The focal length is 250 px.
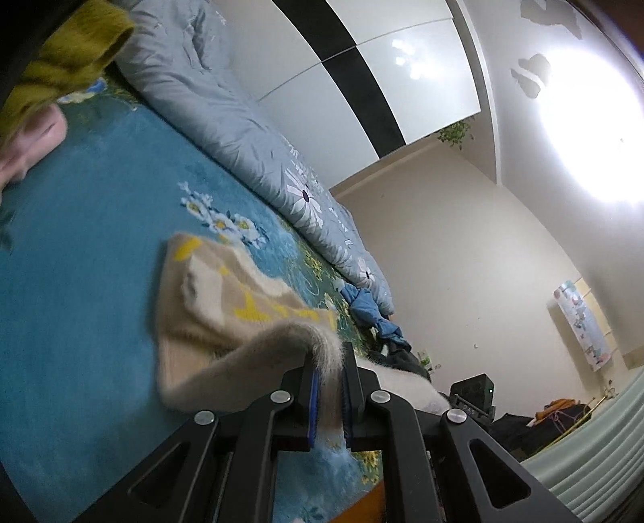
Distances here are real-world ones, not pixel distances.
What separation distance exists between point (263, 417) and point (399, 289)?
2.56 meters

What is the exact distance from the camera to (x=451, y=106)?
1.51m

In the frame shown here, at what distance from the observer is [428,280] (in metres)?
2.40

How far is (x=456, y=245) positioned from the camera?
7.764 feet

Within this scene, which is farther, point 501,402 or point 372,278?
point 501,402

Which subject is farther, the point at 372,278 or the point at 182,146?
the point at 372,278

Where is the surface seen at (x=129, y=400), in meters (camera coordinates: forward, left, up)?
(0.144, 0.162, -0.097)

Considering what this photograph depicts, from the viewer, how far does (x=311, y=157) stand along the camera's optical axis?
5.688ft

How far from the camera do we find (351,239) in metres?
1.10

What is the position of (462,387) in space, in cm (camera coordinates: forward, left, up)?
(36.3, -24.5, -18.1)

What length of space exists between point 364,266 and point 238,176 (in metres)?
0.65

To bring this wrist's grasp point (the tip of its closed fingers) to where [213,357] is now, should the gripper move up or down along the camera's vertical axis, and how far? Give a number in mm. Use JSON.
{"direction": "down", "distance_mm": 44}

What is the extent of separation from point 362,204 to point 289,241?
264.3 centimetres

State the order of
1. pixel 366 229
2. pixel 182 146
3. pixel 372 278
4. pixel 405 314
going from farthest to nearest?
pixel 366 229 > pixel 405 314 > pixel 372 278 > pixel 182 146

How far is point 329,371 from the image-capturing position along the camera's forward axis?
3.97 inches

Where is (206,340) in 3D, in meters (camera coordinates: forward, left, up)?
(0.230, 0.118, -0.057)

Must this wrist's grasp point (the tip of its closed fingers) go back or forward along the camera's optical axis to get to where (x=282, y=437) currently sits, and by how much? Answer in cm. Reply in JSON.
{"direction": "back", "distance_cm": 6.6}

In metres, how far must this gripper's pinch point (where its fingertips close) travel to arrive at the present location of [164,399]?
0.16

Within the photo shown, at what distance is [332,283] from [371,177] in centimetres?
286.3

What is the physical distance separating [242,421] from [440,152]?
12.402 ft

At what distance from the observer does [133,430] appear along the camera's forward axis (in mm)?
131

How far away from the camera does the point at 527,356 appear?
162.1 centimetres

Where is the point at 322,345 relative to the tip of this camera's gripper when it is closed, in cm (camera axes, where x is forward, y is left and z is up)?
(-2.3, 0.0, 0.8)

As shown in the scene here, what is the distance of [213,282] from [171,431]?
0.16 m

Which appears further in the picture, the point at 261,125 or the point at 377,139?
the point at 377,139

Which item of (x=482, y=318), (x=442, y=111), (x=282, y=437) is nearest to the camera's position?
(x=282, y=437)

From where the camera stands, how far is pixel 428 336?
7.230 feet
